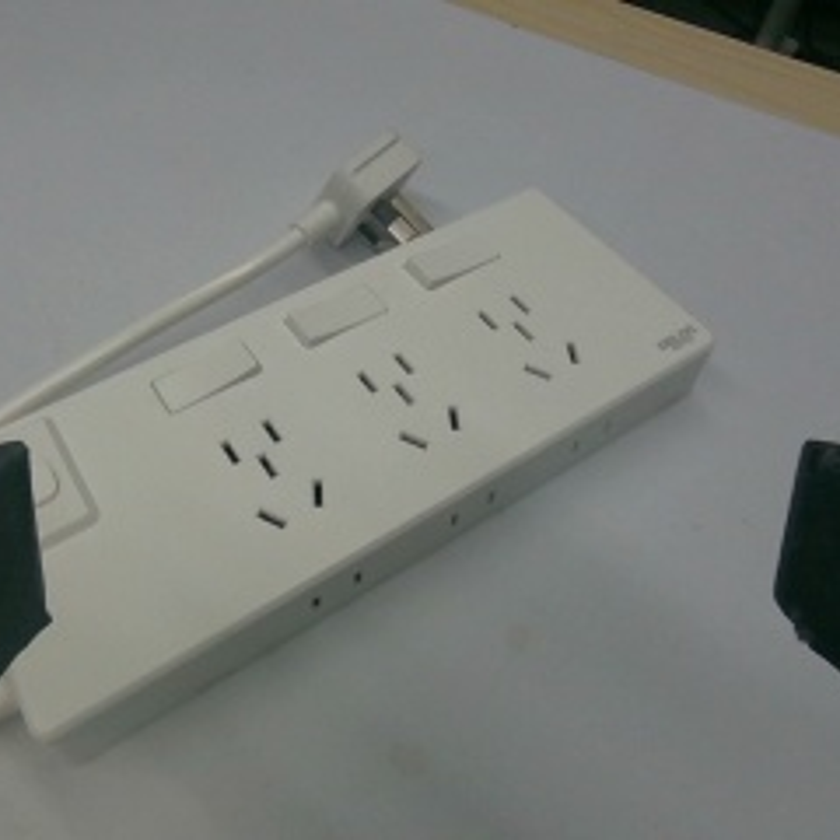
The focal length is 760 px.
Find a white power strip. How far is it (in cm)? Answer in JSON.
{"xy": [271, 463], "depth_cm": 20.1}
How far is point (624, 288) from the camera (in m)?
0.238
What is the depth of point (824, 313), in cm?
26.4
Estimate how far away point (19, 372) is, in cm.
25.1
